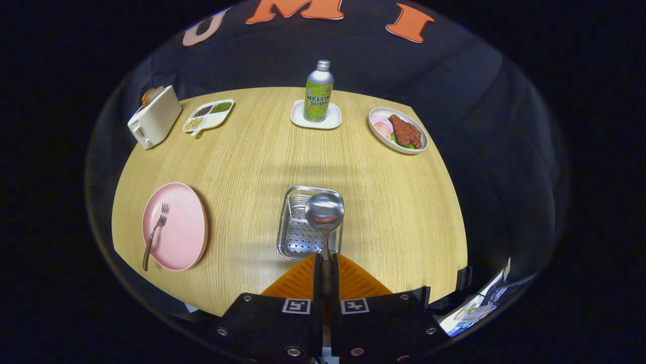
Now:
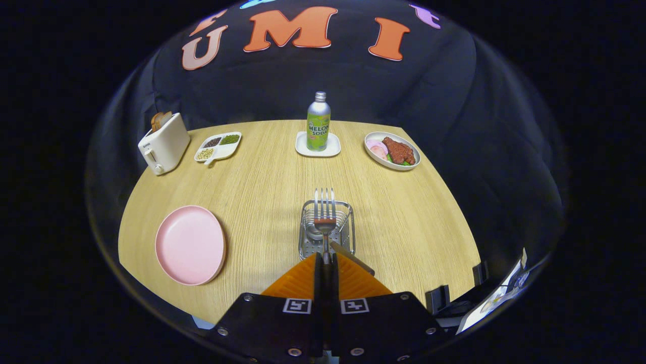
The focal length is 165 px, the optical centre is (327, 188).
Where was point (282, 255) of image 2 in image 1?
[265, 236]
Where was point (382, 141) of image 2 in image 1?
[388, 119]
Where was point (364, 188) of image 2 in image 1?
[361, 169]
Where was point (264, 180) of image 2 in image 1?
[252, 152]
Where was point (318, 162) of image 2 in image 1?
[314, 134]
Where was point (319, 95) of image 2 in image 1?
[322, 63]
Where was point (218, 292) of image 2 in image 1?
[202, 277]
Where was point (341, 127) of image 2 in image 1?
[344, 98]
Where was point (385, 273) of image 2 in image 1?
[371, 267]
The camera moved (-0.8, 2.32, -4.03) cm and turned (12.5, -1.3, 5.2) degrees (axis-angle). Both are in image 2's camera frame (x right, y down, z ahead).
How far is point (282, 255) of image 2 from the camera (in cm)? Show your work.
In image 1: (265, 236)
Lens distortion: too large to triangulate
Depth by eye ≈ 27.5 cm
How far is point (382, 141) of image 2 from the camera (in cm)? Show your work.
In image 1: (388, 119)
Lens distortion: too large to triangulate
Depth by eye ≈ 52.1 cm
